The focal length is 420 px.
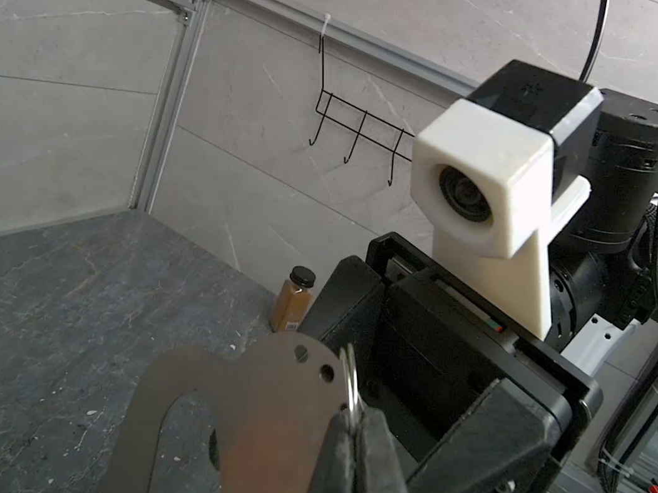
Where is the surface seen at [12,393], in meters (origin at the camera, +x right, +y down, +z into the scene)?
(-0.328, 0.140, 0.481)

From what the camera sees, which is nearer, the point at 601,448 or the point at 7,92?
the point at 7,92

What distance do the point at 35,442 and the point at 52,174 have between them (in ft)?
1.51

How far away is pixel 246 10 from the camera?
2.616 feet

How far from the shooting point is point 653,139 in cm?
15.4

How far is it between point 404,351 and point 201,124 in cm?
83.2

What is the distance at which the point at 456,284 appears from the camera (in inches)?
6.42

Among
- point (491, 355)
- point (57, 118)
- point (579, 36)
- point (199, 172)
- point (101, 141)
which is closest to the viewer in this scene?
point (491, 355)

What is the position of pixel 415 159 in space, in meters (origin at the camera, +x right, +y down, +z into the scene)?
(0.025, -0.023, 0.116)

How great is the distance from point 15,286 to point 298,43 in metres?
0.57

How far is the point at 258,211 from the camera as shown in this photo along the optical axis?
0.89m

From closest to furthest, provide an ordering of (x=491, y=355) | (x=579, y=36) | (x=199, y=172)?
(x=491, y=355)
(x=579, y=36)
(x=199, y=172)

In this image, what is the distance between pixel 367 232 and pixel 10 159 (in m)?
0.59

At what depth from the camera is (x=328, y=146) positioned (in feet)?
2.63

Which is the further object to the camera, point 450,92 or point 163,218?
point 163,218

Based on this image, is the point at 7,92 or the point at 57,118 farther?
the point at 57,118

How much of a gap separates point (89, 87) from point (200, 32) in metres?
0.24

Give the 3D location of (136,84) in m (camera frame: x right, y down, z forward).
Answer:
(-0.367, -0.295, 0.809)

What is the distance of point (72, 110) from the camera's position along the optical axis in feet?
2.36

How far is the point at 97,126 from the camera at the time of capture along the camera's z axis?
77.8cm

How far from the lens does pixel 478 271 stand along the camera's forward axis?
0.498 ft

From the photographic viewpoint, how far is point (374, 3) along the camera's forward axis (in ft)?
2.33

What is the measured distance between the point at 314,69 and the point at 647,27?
1.795 ft
